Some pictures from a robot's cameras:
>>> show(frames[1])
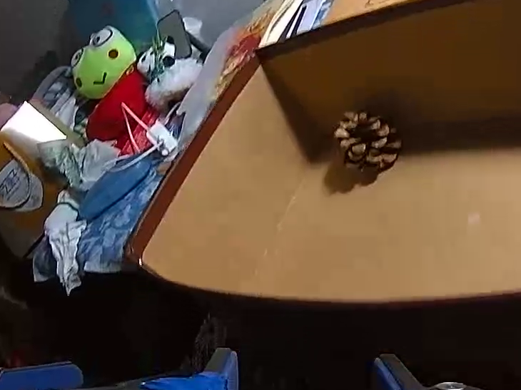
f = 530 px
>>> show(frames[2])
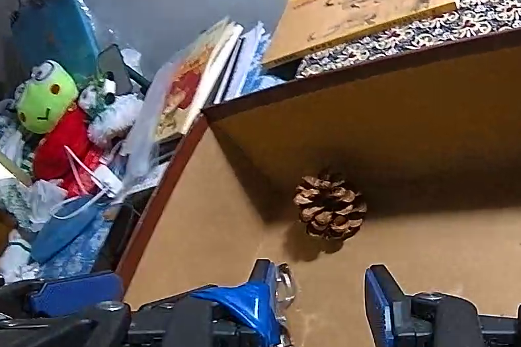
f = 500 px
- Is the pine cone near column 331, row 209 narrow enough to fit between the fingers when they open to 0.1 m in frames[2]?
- Yes
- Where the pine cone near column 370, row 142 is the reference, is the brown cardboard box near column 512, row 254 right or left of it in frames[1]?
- Right
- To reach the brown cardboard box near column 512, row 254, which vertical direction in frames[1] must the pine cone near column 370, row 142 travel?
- Down
